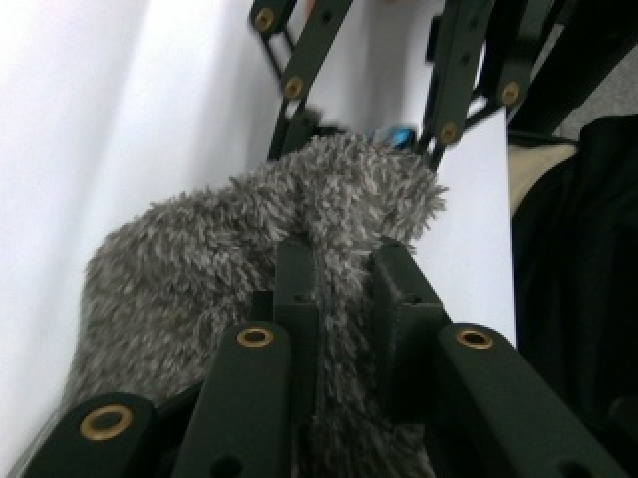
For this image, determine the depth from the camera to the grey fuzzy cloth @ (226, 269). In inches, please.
4.2in

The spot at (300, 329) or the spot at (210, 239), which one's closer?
the spot at (300, 329)

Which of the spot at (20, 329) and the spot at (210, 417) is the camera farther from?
the spot at (20, 329)

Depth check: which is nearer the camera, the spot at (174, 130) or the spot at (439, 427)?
the spot at (439, 427)

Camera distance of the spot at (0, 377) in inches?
6.3in

